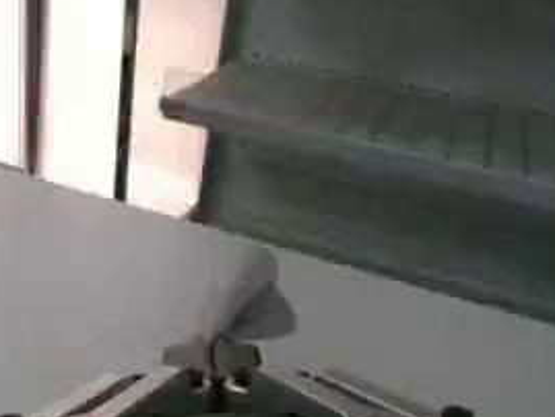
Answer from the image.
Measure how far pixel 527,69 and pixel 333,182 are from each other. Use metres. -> Roughly 0.432 m
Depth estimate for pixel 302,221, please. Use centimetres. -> Roughly 154.4 cm
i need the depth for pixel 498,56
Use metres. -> Roughly 1.353 m
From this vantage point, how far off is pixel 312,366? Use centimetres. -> Roughly 44.9 cm
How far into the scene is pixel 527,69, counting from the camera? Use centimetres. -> Roughly 134.7 cm
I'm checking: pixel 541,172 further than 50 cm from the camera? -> Yes
